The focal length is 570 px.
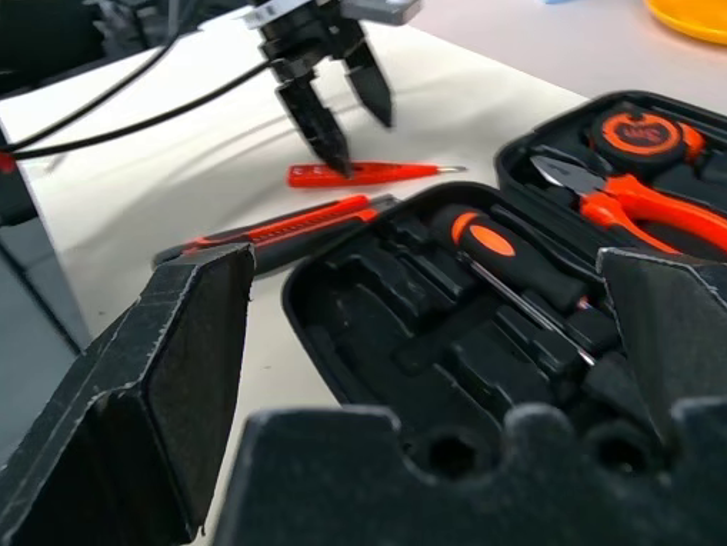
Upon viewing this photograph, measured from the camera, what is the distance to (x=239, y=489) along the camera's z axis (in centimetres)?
4.6

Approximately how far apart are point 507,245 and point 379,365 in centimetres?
8.8

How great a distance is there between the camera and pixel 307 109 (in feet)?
1.164

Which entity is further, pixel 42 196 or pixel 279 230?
pixel 42 196

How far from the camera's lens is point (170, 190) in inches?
16.40

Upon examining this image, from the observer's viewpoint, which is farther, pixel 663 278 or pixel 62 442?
pixel 663 278

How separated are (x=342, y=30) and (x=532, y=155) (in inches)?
5.43

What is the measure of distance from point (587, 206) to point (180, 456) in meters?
0.271

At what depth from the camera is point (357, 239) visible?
0.308m

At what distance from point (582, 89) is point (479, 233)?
207 mm

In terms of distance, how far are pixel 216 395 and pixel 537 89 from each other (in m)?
0.412

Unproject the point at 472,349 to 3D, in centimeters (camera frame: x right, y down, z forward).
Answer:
(4.8, 3.3, 25.0)

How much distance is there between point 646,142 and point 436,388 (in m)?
0.197

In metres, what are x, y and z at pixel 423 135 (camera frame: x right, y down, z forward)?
(0.044, -0.101, 0.410)

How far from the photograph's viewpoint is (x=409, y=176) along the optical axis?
37.5 centimetres

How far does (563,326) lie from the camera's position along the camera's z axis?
0.250 metres

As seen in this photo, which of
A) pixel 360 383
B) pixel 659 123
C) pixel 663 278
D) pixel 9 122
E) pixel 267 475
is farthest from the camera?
pixel 9 122

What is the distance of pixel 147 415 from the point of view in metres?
0.060

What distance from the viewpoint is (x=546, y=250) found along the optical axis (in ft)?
0.923

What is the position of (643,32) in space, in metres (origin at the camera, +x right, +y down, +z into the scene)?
(0.248, -0.213, 0.478)

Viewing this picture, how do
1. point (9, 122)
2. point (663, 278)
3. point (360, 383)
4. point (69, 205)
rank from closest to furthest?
1. point (663, 278)
2. point (360, 383)
3. point (69, 205)
4. point (9, 122)

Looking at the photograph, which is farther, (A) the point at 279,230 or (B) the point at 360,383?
(A) the point at 279,230

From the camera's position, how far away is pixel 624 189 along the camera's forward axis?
296mm
